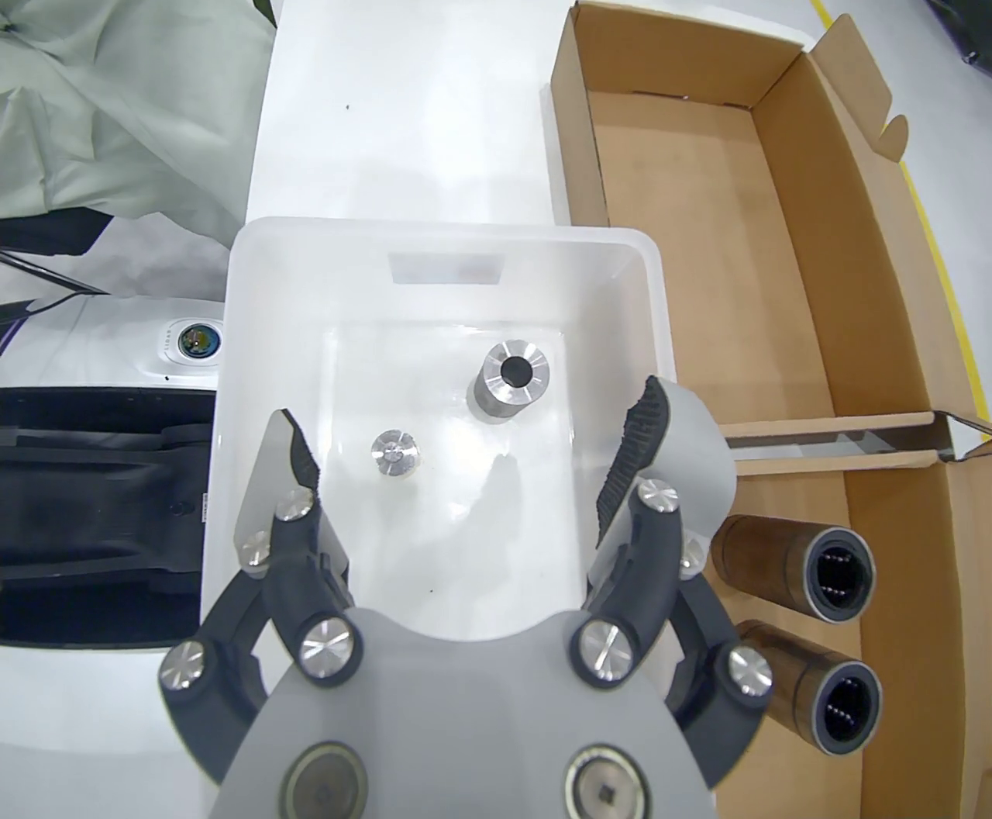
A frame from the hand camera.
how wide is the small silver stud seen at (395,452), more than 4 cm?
No
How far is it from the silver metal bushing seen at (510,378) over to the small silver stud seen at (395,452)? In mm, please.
74
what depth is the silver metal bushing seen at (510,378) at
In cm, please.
21.1
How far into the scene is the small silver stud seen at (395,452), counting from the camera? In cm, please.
19.0
